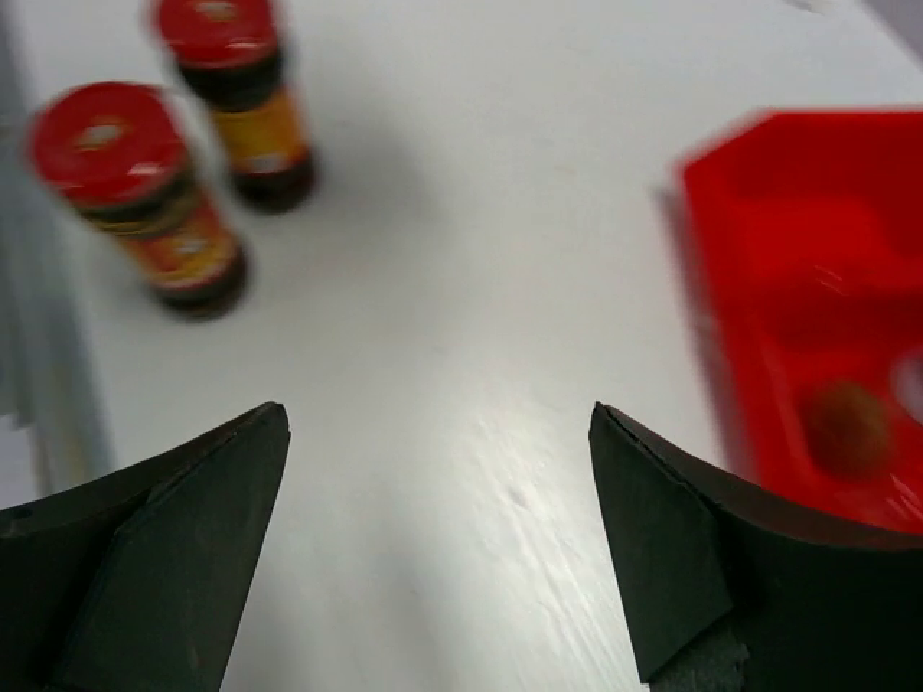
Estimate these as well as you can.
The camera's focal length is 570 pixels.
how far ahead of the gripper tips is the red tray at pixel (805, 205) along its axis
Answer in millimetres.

267 mm along the approach axis.

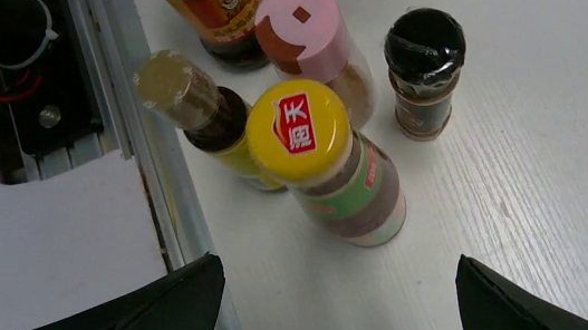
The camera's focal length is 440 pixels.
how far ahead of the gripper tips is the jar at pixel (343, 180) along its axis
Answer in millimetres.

28 mm along the approach axis.

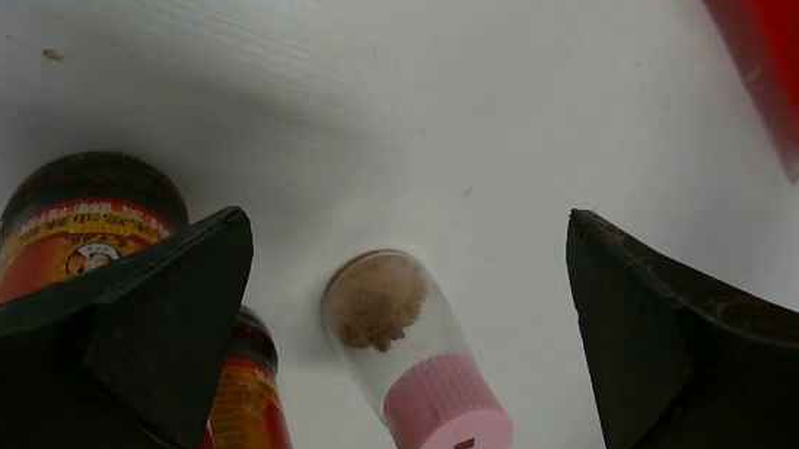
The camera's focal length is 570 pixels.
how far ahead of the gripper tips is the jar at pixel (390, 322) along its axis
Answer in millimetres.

27 mm along the approach axis.

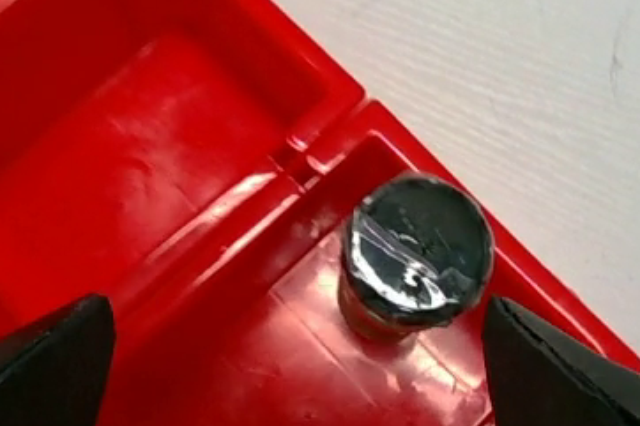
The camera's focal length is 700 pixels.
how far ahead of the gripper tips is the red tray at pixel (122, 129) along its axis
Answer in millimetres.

148 mm along the approach axis.

